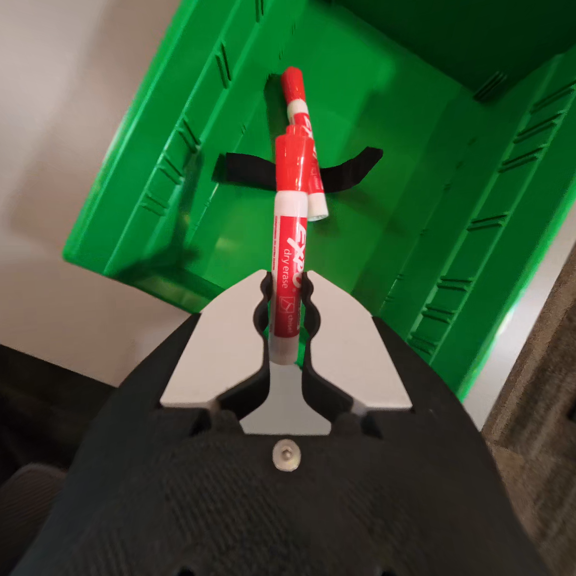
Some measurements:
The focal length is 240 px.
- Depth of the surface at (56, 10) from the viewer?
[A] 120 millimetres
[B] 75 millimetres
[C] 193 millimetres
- C
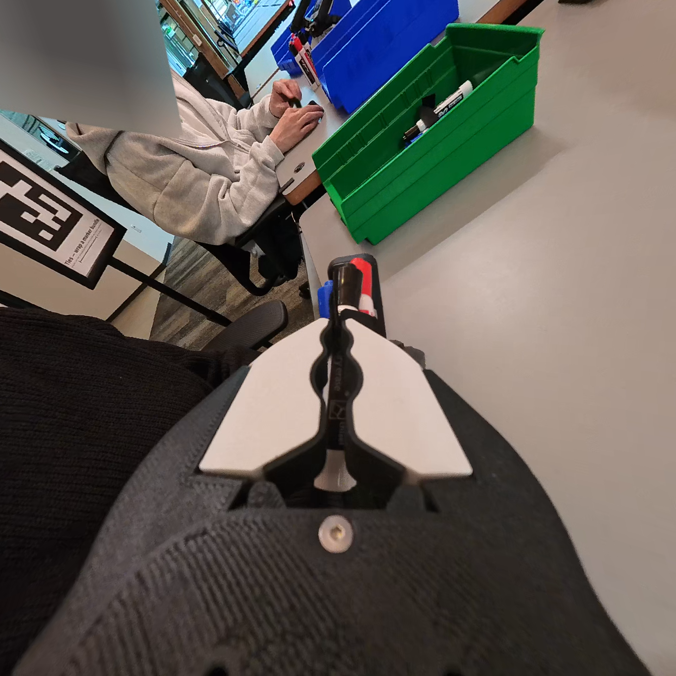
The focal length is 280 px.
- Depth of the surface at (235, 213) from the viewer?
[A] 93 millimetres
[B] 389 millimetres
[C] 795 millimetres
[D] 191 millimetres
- C
